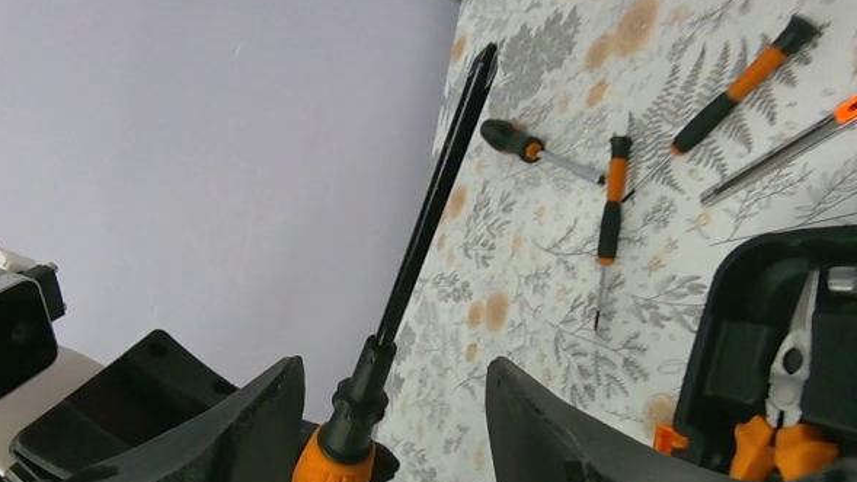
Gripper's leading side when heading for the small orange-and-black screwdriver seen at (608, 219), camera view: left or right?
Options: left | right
right
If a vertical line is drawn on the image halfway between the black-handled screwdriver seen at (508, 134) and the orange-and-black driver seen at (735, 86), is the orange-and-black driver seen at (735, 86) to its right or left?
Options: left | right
right
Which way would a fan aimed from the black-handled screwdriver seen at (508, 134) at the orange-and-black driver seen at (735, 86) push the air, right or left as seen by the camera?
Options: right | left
right
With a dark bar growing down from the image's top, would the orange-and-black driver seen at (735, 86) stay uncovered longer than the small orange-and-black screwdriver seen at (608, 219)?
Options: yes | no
no
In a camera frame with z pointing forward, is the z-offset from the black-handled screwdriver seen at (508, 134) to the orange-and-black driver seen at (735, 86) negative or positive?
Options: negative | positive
negative
